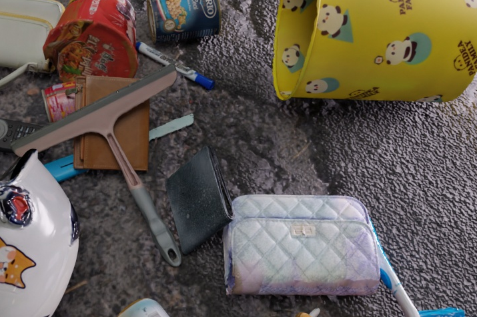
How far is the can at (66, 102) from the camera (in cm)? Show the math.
Opposite edges: (41, 91), (84, 78)
Actual span parallel to the image plane ~ 6.5 cm
Apparent span = sqrt((84 - 41)**2 + (91 - 78)**2) = 45 px
Focal length ~ 610 px
Depth = focal length * actual span / apparent span = 610 * 6.5 / 45 = 88.1 cm
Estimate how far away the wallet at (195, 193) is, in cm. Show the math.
Opposite edges: (206, 146), (184, 254)
Actual span parallel to the image plane ~ 14.8 cm
Apparent span = sqrt((206 - 184)**2 + (254 - 146)**2) = 110 px
Depth = focal length * actual span / apparent span = 610 * 14.8 / 110 = 82.1 cm
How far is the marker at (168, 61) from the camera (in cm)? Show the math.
Opposite edges: (136, 44), (213, 87)
Actual span parallel to the image plane ~ 14.0 cm
Apparent span = sqrt((213 - 136)**2 + (87 - 44)**2) = 88 px
Depth = focal length * actual span / apparent span = 610 * 14.0 / 88 = 97.0 cm
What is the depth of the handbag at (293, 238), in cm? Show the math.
Opposite edges: (223, 246), (379, 246)
Actual span parallel to the image plane ~ 20.3 cm
Apparent span = 379 - 223 = 156 px
Depth = focal length * actual span / apparent span = 610 * 20.3 / 156 = 79.4 cm
